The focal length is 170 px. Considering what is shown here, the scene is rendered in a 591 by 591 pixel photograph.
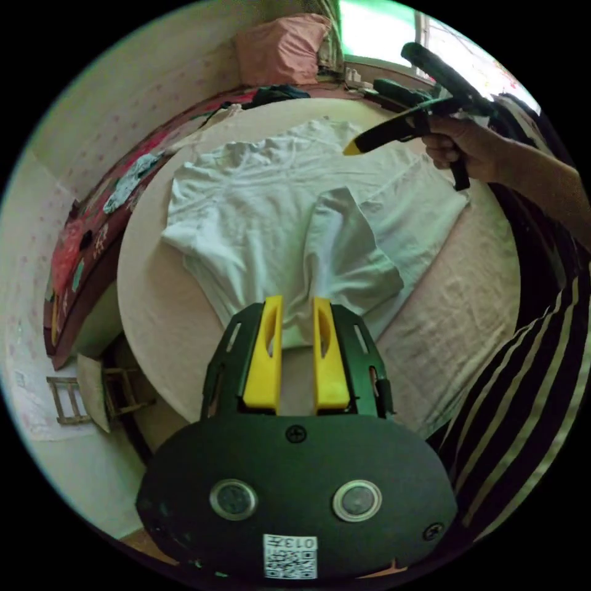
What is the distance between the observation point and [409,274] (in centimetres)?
17.7

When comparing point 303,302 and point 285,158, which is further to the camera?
point 285,158

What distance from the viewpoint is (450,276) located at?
17.7cm

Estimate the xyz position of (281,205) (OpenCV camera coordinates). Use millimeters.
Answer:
(-25, -130, 218)

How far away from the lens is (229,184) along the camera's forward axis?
23.8 cm

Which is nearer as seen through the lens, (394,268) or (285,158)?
(394,268)

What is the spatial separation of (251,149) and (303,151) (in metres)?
0.10

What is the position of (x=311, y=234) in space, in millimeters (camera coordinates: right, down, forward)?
(13, -76, 191)

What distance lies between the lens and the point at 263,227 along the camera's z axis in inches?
8.27

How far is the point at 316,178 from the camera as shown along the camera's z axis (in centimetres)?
22.7

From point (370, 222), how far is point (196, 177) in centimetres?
33.4

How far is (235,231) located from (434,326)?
10.95 inches

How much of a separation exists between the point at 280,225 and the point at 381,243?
128mm

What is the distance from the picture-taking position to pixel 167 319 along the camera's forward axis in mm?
194

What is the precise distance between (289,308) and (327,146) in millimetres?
312

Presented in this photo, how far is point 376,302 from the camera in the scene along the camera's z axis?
0.17m

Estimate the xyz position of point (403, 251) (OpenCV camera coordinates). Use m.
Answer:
(0.127, -0.060, 0.184)

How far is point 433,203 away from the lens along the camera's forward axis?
0.20 m

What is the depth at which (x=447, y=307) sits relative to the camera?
6.63 inches

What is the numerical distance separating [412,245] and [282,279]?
0.552ft
